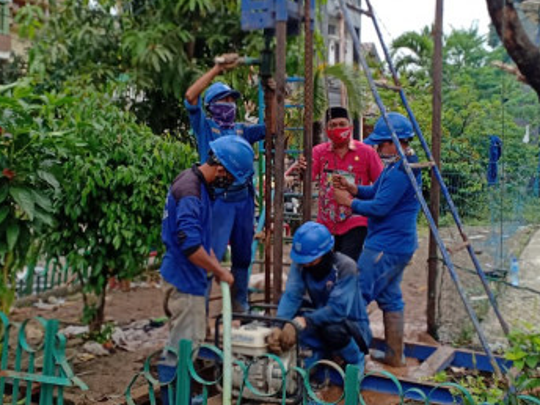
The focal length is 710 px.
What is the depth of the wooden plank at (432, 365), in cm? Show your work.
Edges: (416, 380), (452, 347)
Physical size: about 35.4 cm
Size in the image = sqrt((452 - 416)^2 + (380 - 347)^2) = 49 px
Depth = focal length * physical size / size in the image = 710 * 35.4 / 49 = 512.9 cm
